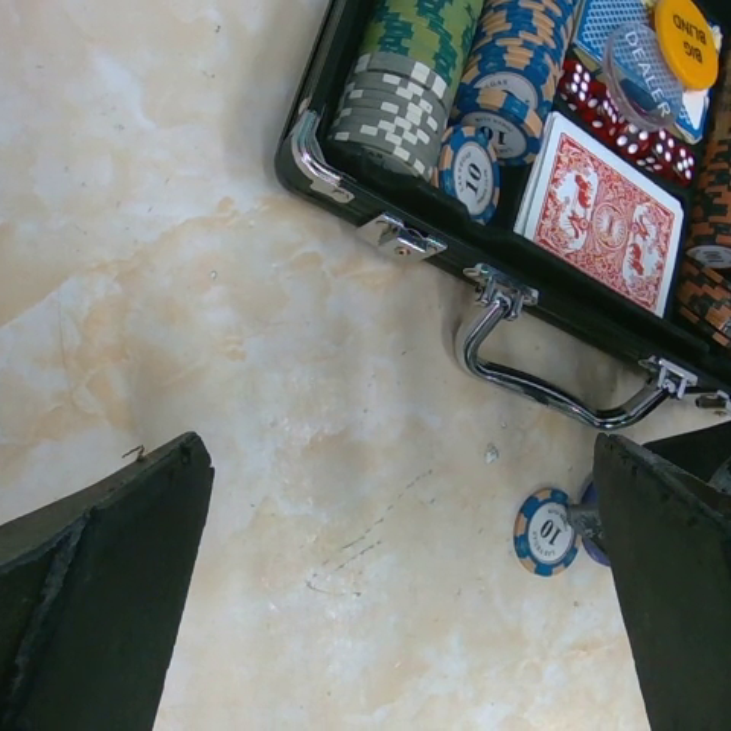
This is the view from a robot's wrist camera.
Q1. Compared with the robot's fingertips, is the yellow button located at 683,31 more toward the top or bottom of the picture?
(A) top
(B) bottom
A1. A

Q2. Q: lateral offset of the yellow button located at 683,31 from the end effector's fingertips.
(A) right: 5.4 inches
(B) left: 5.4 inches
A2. A

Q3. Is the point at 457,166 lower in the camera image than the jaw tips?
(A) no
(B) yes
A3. A

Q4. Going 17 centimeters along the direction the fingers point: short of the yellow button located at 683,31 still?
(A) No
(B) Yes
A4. B

